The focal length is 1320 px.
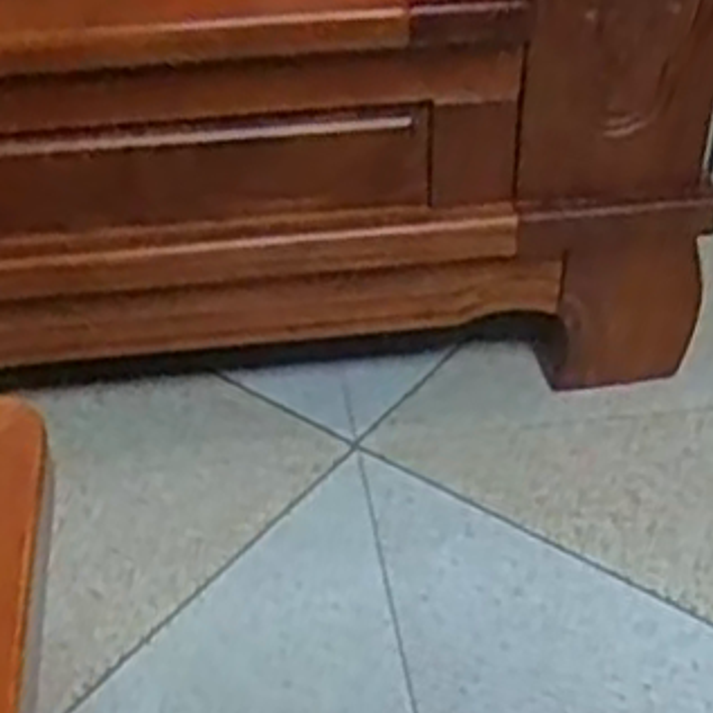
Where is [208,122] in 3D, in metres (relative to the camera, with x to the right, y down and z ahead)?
(-0.121, -0.190, 1.079)

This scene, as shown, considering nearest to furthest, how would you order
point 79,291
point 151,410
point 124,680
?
point 124,680, point 79,291, point 151,410

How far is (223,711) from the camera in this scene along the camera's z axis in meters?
1.000

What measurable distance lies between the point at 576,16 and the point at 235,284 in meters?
0.364

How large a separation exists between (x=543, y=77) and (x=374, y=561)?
17.01 inches

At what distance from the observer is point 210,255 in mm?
1113

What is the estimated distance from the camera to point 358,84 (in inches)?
41.97

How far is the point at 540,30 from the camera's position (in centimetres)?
107.1

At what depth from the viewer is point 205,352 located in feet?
4.089

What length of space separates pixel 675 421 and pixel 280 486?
39.9 cm

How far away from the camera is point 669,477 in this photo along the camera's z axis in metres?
1.215

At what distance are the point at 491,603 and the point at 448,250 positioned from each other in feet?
1.011

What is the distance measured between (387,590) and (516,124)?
41.1 centimetres

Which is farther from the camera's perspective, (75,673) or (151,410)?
(151,410)

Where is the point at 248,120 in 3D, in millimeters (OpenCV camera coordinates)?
(-88, -193, 1084)

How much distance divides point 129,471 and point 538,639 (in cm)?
40.7

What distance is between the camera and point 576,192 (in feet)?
4.023

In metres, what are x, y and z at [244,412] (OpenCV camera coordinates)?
(-0.107, 0.053, 1.249)

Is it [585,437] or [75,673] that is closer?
[75,673]

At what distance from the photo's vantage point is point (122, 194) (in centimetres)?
109.5

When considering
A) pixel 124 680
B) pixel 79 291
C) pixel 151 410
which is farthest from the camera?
pixel 151 410

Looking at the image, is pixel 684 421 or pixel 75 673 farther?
pixel 684 421

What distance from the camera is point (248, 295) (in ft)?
3.847
